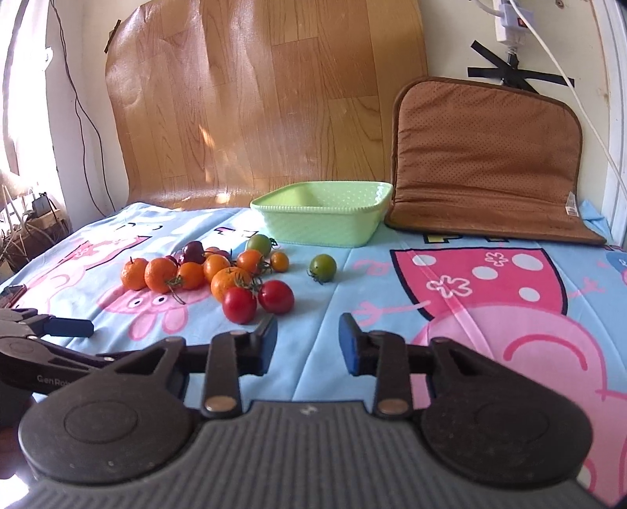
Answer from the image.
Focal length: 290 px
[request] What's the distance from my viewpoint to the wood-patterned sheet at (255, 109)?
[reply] Approximately 50.8 centimetres
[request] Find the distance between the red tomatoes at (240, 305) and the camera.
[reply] Approximately 22.8 centimetres
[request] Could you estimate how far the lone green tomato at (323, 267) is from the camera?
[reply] Approximately 27.4 centimetres
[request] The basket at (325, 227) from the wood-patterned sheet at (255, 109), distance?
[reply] Approximately 31.8 centimetres
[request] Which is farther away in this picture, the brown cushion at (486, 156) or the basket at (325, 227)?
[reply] The brown cushion
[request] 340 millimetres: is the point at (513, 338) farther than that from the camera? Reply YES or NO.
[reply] NO
